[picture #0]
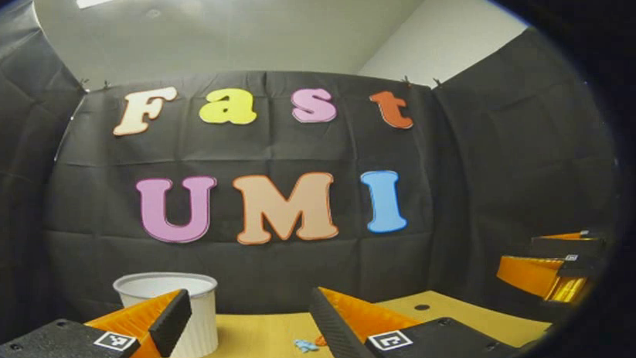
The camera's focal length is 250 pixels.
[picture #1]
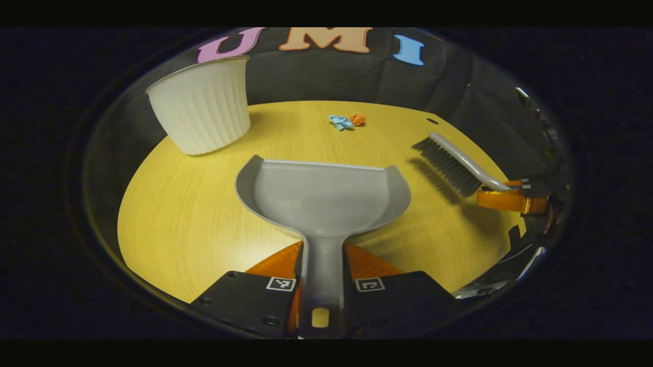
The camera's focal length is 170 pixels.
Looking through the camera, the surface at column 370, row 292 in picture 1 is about 6.6 cm away.
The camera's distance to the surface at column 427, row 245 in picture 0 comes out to 77.8 cm.
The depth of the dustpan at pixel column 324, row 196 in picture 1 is 21.2 cm.
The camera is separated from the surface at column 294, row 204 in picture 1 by 20.1 cm.
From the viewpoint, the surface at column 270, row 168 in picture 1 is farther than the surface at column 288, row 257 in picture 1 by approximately 12.3 cm.
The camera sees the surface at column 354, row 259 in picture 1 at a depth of 10.9 cm.
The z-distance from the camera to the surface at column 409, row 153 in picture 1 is 33.3 cm.
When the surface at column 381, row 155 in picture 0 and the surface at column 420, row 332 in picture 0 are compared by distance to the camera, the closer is the surface at column 420, row 332 in picture 0.
